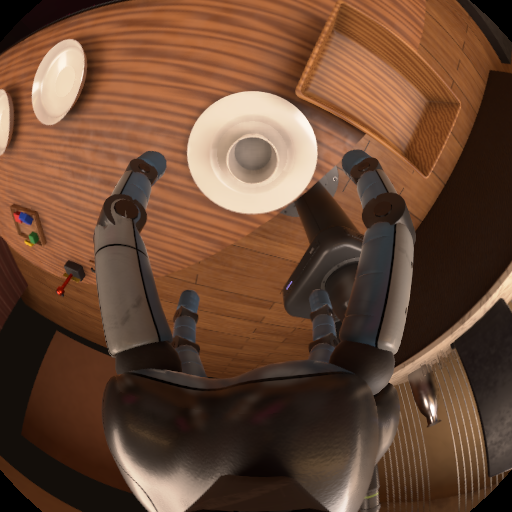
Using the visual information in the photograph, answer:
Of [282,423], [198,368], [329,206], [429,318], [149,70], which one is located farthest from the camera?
[429,318]

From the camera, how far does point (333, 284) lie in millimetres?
437

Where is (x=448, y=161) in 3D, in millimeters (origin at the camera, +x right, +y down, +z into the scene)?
(1498, -735, 920)

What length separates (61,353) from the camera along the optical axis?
2.77m

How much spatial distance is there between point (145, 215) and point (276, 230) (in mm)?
1330

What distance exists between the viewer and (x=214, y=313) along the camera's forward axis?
2005mm

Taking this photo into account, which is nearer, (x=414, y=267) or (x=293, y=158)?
(x=293, y=158)

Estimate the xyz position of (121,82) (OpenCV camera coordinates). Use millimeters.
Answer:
(-280, -361, 237)

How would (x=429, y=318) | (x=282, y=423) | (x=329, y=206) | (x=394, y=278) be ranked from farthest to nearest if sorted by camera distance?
(x=429, y=318) → (x=329, y=206) → (x=394, y=278) → (x=282, y=423)

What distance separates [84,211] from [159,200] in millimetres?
271

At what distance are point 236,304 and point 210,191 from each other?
1617 millimetres

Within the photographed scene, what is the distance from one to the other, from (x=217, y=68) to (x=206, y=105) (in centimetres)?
8.0

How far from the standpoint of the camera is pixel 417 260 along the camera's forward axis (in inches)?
49.92

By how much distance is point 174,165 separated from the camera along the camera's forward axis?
37.5 centimetres

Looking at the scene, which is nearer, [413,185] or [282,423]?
[282,423]

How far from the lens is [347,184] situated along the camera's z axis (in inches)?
44.98

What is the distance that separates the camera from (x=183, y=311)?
0.490ft

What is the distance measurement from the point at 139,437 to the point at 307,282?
0.48m

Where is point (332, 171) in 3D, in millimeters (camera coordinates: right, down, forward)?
(450, -497, 1052)

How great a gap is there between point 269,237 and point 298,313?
89.7 cm

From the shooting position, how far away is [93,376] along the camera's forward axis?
9.437ft

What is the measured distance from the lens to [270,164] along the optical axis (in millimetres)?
345

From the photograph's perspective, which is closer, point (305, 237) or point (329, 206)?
point (329, 206)
